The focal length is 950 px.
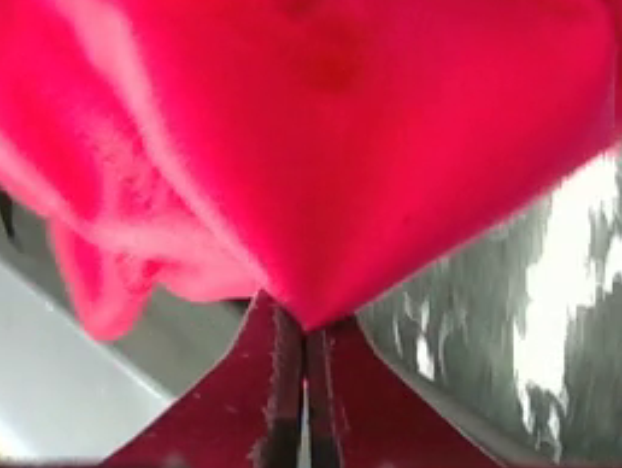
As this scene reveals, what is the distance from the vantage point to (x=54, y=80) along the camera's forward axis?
187 millimetres

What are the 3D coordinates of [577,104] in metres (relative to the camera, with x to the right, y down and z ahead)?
(0.050, -0.024, 0.176)

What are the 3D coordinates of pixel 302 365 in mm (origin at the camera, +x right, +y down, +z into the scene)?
(-1, 15, 110)

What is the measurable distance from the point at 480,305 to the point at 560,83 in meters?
0.131

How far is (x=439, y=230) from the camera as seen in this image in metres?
0.147

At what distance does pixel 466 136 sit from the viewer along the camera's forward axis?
158mm

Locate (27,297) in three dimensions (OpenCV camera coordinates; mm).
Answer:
(-179, 40, 602)

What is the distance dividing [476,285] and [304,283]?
0.171 metres

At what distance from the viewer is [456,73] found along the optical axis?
16.7cm

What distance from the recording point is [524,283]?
0.902 feet

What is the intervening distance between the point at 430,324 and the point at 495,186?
0.166m

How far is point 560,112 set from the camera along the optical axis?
173mm

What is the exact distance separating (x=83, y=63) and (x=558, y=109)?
0.092 metres

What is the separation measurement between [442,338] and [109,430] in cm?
38.6

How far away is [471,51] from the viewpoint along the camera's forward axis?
0.563ft

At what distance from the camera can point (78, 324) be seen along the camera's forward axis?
1.852 feet

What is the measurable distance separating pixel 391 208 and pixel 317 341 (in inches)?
1.30

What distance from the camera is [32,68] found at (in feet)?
0.622
